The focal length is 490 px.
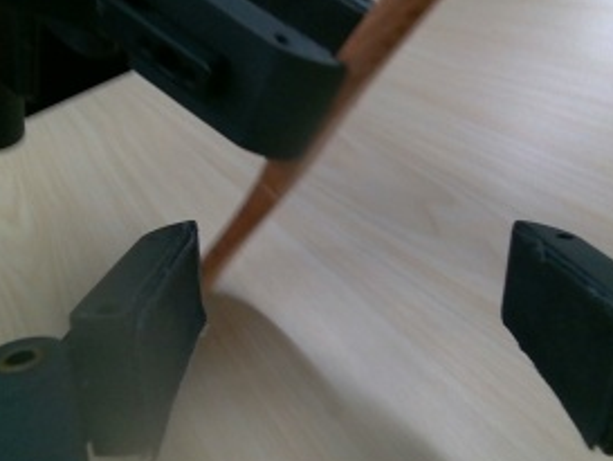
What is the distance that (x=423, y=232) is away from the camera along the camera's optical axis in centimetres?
22.0

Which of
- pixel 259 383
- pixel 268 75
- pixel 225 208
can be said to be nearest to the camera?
pixel 268 75

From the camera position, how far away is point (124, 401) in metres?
0.069

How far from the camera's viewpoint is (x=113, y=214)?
0.926ft

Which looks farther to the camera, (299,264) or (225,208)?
(225,208)

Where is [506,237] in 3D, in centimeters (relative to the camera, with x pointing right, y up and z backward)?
(8.5, -0.3, -20.7)

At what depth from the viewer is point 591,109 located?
262mm

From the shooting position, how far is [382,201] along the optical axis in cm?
24.2

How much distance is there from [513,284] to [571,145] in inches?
6.99

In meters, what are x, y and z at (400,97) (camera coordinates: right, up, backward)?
(0.061, 0.086, -0.314)

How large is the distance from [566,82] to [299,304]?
21.5cm

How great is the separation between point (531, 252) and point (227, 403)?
0.125 metres

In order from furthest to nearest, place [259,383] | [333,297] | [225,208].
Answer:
1. [225,208]
2. [333,297]
3. [259,383]

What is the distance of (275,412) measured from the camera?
0.558 ft

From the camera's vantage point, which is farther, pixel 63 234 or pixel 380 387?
pixel 63 234

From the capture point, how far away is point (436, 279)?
19.8cm

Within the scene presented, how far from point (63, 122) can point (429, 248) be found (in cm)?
33.4

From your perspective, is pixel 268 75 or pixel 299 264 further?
pixel 299 264

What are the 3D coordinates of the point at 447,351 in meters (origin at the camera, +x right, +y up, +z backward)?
(0.050, -0.043, -0.173)

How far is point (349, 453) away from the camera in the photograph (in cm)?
15.5

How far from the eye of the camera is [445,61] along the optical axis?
341 mm

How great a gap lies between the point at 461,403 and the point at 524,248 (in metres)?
0.084

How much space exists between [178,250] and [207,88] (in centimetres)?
3.0
